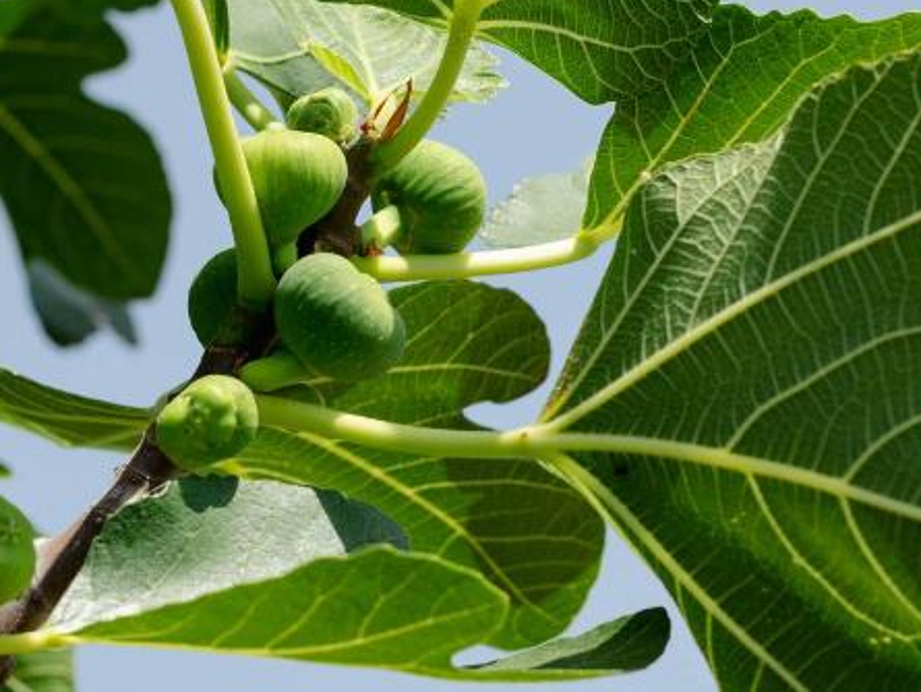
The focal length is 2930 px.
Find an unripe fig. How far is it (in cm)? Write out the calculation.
Position in the image: (338, 320)
Edges: (286, 274), (392, 365)
Apparent span = √((392 - 286)² + (365 - 274)²) = 140 px
True span ≈ 3.1 cm
Depth = focal length · true span / apparent span = 2930 · 3.1 / 140 = 64.9 cm
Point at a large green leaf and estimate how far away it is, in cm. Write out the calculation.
Position in the image: (309, 591)
Edges: (94, 554), (661, 645)
Apparent span = √((661 - 94)² + (645 - 554)²) = 574 px
True span ≈ 12.4 cm
Depth = focal length · true span / apparent span = 2930 · 12.4 / 574 = 63.3 cm
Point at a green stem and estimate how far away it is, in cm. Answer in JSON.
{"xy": [220, 127], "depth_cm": 66.5}
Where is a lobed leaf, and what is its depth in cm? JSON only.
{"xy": [787, 69], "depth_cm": 72.8}
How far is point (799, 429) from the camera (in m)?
0.655
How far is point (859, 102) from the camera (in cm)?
64.2
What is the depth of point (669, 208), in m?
0.681
